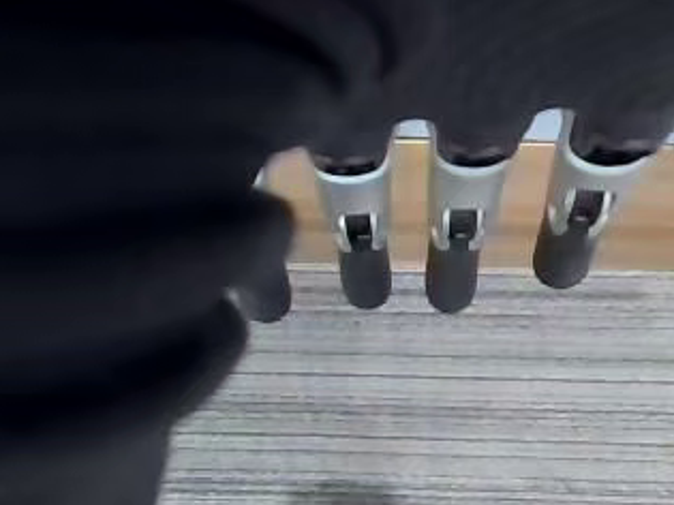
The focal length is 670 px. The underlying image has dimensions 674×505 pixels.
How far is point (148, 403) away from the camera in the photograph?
68 mm

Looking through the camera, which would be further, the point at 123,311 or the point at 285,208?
the point at 285,208

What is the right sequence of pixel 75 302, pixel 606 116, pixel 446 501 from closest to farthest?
1. pixel 75 302
2. pixel 606 116
3. pixel 446 501

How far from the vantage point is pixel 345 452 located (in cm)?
54.7

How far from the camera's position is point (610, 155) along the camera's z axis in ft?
0.427

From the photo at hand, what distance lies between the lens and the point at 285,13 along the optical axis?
0.219 feet

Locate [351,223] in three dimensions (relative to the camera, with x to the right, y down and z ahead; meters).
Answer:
(0.004, -0.008, 0.200)

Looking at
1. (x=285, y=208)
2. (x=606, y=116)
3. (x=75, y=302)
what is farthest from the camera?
(x=606, y=116)

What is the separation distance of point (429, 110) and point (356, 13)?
0.034m

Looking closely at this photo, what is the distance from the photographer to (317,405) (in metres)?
0.565

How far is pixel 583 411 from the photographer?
569 millimetres

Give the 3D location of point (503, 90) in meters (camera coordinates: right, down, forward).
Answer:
(0.024, -0.023, 0.100)

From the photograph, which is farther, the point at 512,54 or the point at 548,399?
the point at 548,399

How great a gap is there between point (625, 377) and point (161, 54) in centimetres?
60.6

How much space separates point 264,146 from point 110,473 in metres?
0.038

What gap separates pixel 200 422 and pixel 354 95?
0.515 metres

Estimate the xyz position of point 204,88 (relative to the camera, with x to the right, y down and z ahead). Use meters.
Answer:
(-0.012, -0.015, 0.064)

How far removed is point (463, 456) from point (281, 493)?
15.5cm

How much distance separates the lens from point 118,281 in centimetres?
6.3

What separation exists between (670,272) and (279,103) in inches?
25.45

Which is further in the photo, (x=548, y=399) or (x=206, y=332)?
(x=548, y=399)

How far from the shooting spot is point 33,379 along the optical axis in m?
0.061

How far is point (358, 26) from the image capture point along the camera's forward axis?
0.075 m
